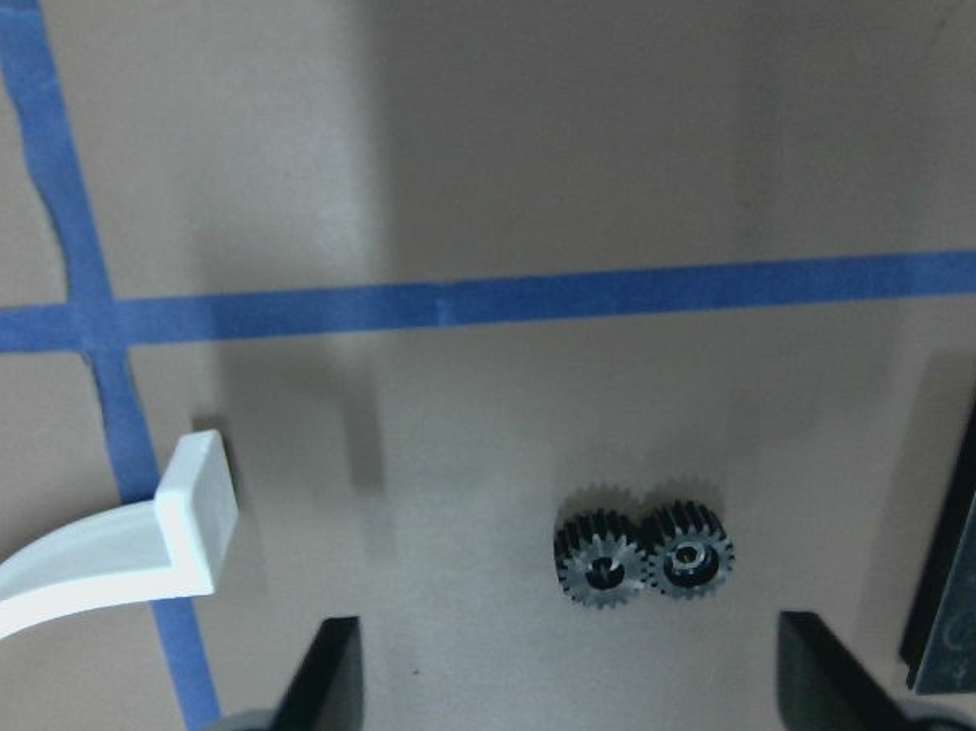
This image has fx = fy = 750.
The forward distance from the fingertips along the gripper's pointing direction to the bearing gear at column 688, row 552 is 2.0 centimetres.
In the end effector frame, the vertical misalignment between the approach axis and the bearing gear at column 688, row 552 is 1.1 centimetres up.
The lateral offset of the bearing gear at column 688, row 552 from the gripper fingertips is 3.0 centimetres to the right.
